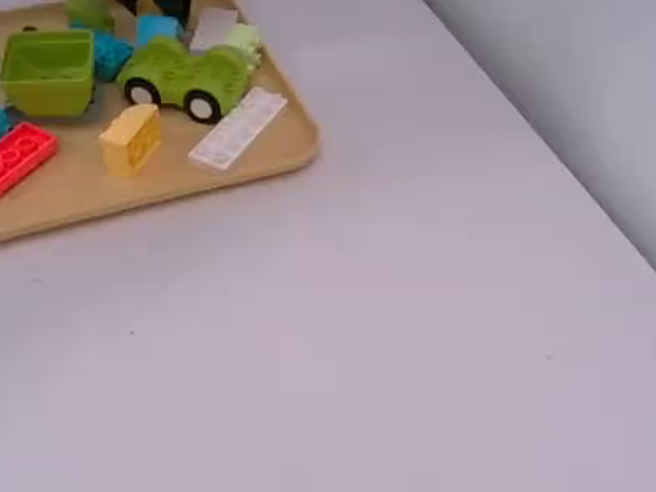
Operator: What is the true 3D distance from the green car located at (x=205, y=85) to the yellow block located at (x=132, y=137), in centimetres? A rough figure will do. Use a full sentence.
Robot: The green car located at (x=205, y=85) and the yellow block located at (x=132, y=137) are 8 centimetres apart.
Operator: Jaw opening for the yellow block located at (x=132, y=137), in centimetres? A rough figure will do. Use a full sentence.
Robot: The yellow block located at (x=132, y=137) has a width of 4 centimetres.
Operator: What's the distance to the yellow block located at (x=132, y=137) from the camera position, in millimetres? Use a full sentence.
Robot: From where the picture was taken, the yellow block located at (x=132, y=137) is about 449 millimetres away.
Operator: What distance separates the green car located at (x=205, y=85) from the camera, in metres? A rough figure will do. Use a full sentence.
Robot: The distance between the lens and the green car located at (x=205, y=85) is 0.49 metres.
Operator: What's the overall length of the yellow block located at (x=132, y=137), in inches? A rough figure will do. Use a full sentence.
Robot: A ruler laid along the yellow block located at (x=132, y=137) would read about 2 inches.
